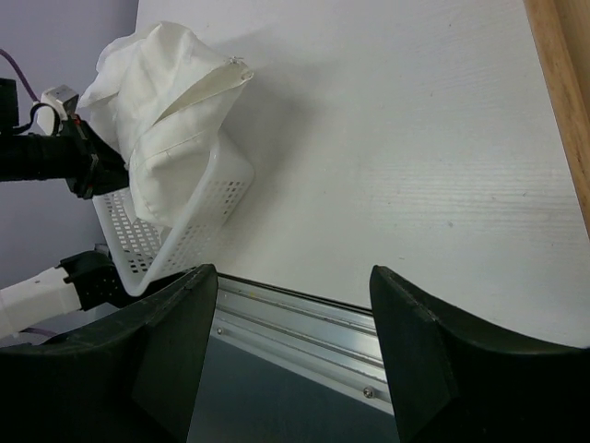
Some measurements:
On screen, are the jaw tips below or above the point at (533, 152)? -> below
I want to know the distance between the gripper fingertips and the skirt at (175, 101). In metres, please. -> 0.325
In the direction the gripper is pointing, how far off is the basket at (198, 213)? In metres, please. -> 0.207
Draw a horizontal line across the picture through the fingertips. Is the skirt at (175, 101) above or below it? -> above
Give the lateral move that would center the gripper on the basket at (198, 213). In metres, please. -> left by 0.111
